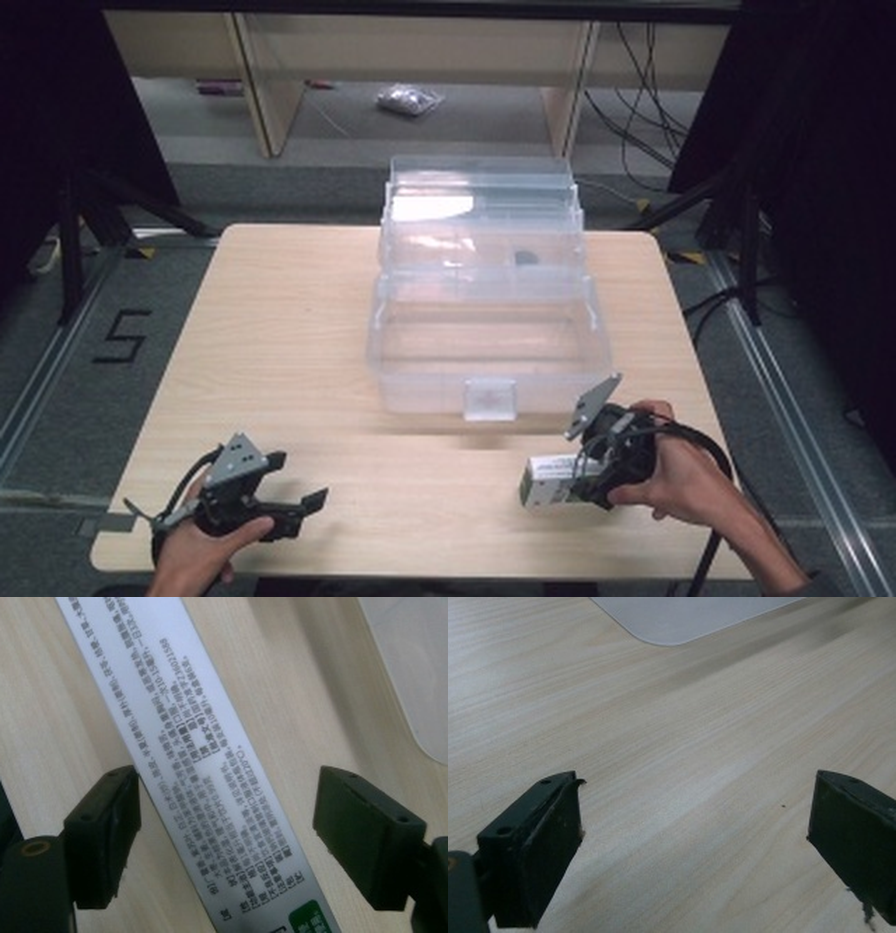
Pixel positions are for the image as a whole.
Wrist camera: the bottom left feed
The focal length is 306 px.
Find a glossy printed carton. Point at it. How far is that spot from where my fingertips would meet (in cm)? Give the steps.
Where the fingertips would meet: pixel (224, 782), depth ≈ 11.2 cm
Glossy printed carton: pixel (198, 758), depth ≈ 7.2 cm
Ahead = object depth - fingertip depth = 7.2 - 11.2 = -4.0 cm
Right of the fingertips ≈ -0.9 cm
Down from the fingertips ≈ -0.8 cm
Distance = √(ahead² + right² + down²) = √((-4.0)² + (-0.9)² + (-0.8)²) = 4.2 cm
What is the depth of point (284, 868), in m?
0.07
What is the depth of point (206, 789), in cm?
7.2
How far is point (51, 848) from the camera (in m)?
0.07
